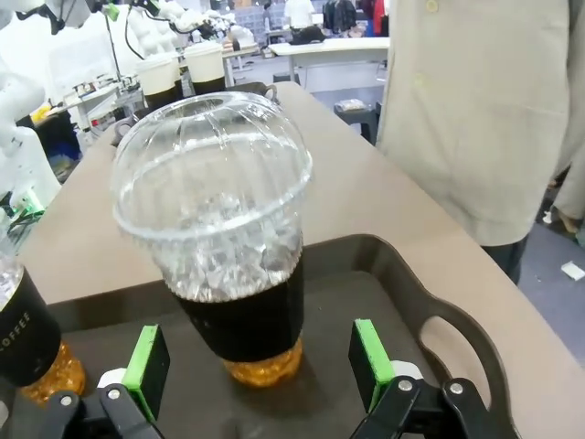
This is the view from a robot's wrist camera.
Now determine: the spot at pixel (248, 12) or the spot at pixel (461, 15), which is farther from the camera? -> the spot at pixel (248, 12)
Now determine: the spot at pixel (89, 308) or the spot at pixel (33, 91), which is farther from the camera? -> the spot at pixel (33, 91)
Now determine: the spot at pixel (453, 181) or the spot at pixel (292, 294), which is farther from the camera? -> the spot at pixel (453, 181)
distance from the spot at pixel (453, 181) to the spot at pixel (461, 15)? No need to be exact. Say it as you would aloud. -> twenty-four centimetres
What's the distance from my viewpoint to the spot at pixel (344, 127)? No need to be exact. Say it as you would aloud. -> fifty-nine centimetres
